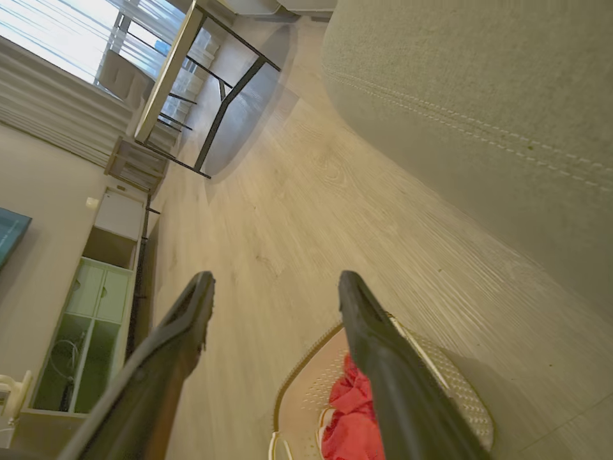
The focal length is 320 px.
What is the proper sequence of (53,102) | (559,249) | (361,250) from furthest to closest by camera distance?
(53,102)
(361,250)
(559,249)

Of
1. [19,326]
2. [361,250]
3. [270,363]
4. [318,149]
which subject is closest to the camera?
[361,250]

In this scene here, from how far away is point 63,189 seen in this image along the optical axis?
298.7 cm

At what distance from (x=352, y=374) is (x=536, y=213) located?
0.395 meters

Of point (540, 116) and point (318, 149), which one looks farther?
point (318, 149)

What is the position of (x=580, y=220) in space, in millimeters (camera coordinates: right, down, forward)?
(153, -6, 189)

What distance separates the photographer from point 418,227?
614 mm

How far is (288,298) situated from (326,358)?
33.3 centimetres

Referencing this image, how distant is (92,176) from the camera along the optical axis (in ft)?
11.283

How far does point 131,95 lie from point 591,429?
155.66 inches

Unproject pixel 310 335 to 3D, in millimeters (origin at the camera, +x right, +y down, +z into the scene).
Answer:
(7, 245, 731)

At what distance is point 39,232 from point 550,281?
3.251 m

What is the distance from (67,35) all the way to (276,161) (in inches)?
138.40

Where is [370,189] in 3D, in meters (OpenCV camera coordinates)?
(0.147, -0.094, 0.747)

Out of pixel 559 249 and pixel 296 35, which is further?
pixel 296 35

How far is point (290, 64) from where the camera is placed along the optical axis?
1437 mm

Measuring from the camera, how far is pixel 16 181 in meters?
2.677

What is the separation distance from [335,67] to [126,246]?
7.457ft

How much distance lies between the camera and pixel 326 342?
19.96 inches

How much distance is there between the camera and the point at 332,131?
965mm

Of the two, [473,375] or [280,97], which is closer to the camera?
[473,375]

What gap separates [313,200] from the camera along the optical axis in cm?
91.3

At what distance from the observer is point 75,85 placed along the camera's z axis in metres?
3.206
